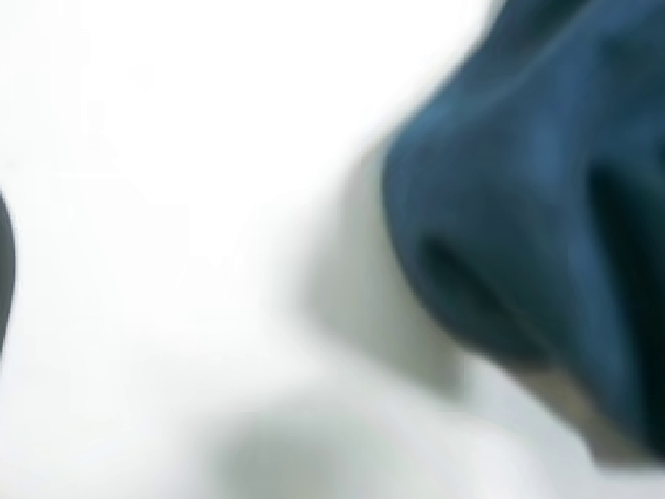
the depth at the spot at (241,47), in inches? Roughly 6.8 in.
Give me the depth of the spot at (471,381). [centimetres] 16.1 cm or so.
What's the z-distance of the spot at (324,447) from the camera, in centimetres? 15.9 cm.
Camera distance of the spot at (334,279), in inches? 6.5 in, roughly.
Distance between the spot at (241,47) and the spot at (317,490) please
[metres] Close to 0.085 m.
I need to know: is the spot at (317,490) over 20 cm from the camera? no
